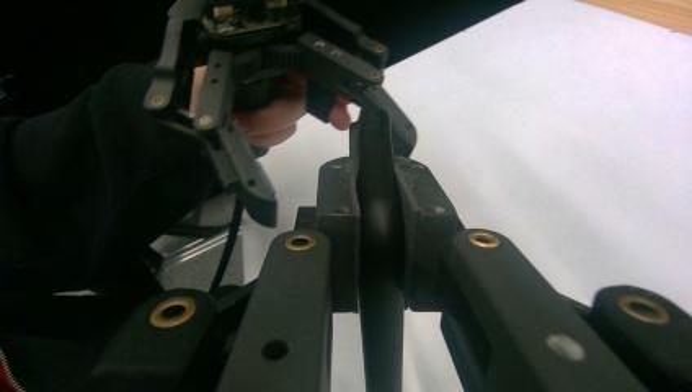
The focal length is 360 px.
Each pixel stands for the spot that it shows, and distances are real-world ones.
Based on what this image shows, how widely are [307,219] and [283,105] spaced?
145mm

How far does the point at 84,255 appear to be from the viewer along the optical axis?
1.014 feet

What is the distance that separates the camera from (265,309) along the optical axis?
0.057 m

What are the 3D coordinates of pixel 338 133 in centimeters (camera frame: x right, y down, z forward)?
(-0.9, -8.0, 45.4)

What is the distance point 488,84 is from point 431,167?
0.142m

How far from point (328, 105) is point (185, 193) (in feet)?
0.530

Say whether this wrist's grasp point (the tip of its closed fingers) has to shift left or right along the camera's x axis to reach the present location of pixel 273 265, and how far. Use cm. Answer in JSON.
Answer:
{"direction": "left", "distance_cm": 2.3}

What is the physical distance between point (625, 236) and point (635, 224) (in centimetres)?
1.2

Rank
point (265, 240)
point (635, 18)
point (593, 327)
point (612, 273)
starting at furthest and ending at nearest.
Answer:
point (635, 18), point (265, 240), point (612, 273), point (593, 327)

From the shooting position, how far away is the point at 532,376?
0.146 feet

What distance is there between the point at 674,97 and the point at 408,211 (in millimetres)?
360

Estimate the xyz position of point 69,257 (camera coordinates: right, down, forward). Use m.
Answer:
(-0.240, 0.053, 0.305)

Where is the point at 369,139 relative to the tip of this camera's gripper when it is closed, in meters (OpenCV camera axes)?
(-0.001, -0.025, 0.006)

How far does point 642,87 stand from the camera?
1.068 feet

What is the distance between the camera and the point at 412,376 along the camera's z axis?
0.233 m

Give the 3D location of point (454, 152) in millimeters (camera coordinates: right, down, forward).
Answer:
(110, -43, 357)

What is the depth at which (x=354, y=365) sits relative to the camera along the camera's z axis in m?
0.252

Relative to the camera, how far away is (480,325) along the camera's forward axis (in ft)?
0.197

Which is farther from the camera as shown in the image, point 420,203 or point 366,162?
point 366,162

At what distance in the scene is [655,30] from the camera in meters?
0.370

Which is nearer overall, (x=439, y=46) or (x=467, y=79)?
(x=467, y=79)

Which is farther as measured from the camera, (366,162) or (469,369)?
(366,162)

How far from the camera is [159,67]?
0.159 metres

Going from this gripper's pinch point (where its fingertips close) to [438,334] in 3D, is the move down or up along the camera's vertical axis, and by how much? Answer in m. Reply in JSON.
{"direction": "down", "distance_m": 0.089}

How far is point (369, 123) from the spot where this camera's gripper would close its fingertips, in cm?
3.8

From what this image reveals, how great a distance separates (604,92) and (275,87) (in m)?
0.318

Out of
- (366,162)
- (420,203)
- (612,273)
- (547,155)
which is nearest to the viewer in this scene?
(420,203)
